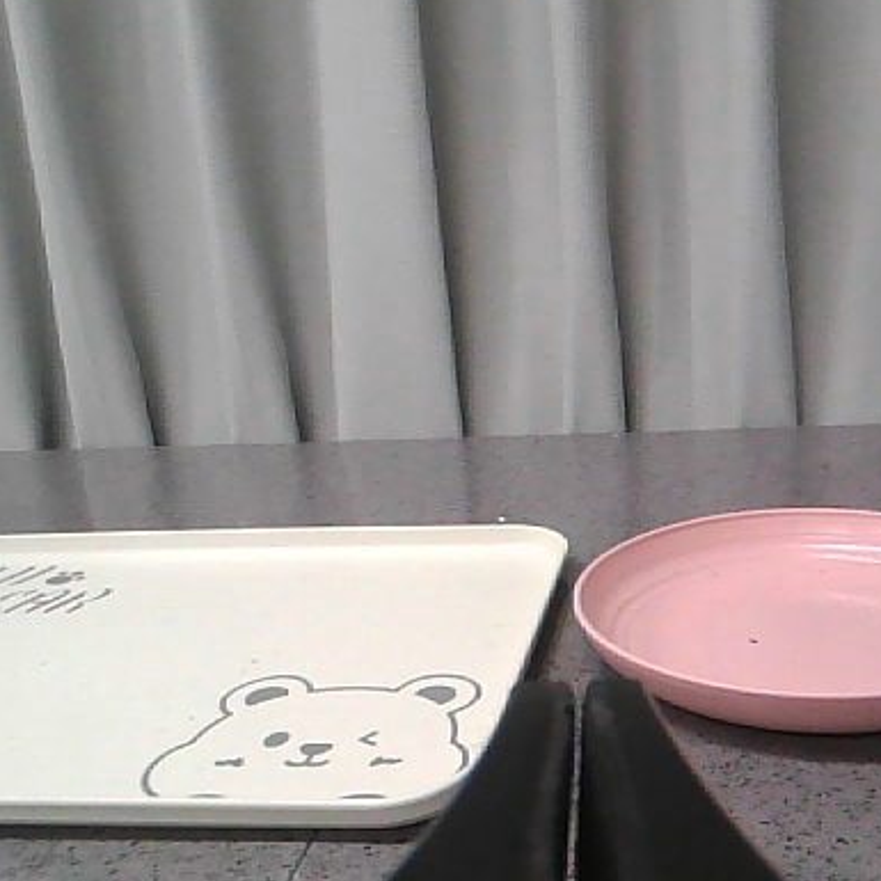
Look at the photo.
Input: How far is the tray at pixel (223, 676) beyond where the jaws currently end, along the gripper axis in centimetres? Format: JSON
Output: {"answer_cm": 31.8}
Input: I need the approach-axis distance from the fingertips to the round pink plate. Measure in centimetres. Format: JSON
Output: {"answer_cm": 33.9}
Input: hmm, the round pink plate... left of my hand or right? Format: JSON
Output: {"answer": "right"}
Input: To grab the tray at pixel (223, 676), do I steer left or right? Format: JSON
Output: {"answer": "left"}
